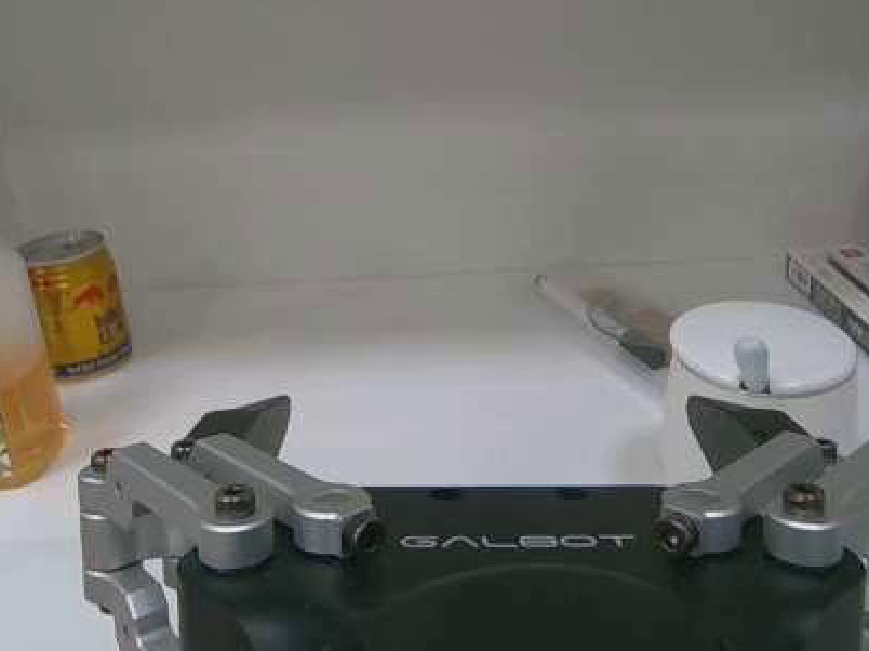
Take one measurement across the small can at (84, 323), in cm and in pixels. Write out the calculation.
Real span ≈ 10.3 cm
Edges: (60, 231), (98, 374)
Span in the image = √((98 - 60)² + (374 - 231)²) = 148 px
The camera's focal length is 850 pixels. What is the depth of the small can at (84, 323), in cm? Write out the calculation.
Distance = focal length · real span / span in the image = 850 · 10.3 / 148 = 59.2 cm
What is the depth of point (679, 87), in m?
0.67
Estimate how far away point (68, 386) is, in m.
0.59
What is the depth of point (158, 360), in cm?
61.4
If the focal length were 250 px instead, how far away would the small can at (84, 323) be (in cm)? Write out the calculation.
Distance = focal length · real span / span in the image = 250 · 10.3 / 148 = 17.4 cm
